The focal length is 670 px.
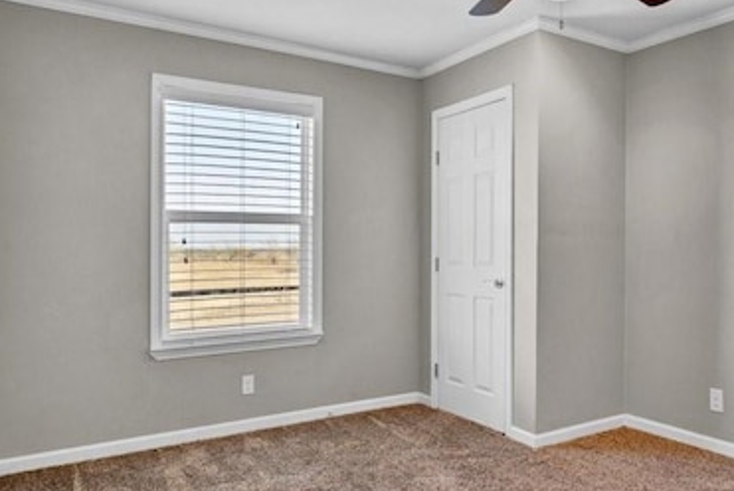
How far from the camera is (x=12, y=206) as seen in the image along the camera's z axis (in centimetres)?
374

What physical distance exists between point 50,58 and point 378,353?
263cm

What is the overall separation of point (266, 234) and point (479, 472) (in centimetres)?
202

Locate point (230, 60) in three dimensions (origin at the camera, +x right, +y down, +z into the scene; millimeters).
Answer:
(-808, -1131, 4309)

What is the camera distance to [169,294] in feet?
13.5

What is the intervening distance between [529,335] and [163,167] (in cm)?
234

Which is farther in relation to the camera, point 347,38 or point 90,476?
point 347,38

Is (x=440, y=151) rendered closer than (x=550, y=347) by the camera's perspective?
No

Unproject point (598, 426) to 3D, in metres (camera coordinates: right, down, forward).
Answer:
(1.44, 1.13, 3.95)

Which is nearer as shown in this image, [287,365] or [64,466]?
[64,466]

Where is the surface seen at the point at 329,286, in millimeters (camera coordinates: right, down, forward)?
(-234, 279, 4608)

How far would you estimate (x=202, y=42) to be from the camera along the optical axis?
4234 millimetres

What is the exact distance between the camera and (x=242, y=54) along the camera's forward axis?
171 inches

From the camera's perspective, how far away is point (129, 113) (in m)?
4.03

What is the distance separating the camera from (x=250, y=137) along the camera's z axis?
4.37 m

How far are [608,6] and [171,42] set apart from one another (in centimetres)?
251

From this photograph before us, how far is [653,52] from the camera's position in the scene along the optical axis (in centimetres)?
395

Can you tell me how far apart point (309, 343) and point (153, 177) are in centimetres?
141

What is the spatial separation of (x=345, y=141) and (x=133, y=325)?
1.77 m

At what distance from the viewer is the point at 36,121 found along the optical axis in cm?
381

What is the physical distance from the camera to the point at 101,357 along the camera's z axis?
3.94m
